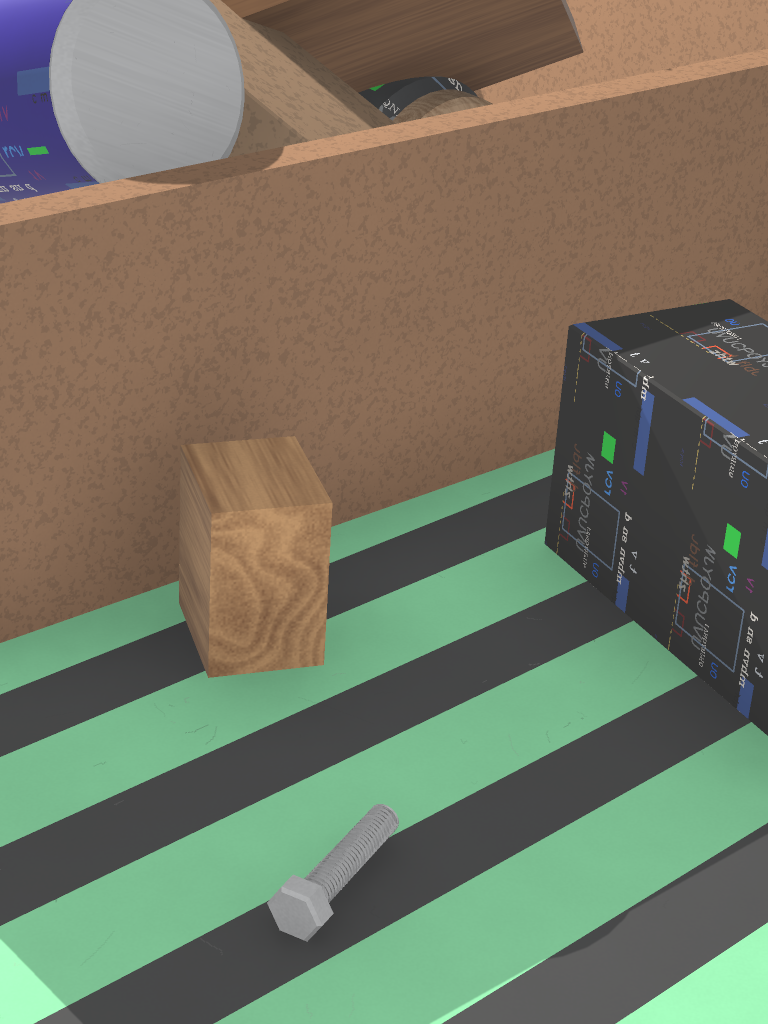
Prompt: How far off is the bolt @ column 329, row 876 from whoever took this picture?
Response: Somewhere near 0.451m.

Prompt: Relative to the camera, is point column 530, row 551 farther off than the block @ column 253, row 555? Answer yes or no.
Response: yes

Prompt: Give the depth of point column 211, row 359 relative to the camera.
Response: Roughly 0.555m from the viewpoint.

Prompt: Report the depth value at point column 72, row 517.
Response: It's roughly 0.545m from the lens.

Prompt: What's the z-distance of point column 712, row 294 from the camera?
Response: Looks like 0.695m.

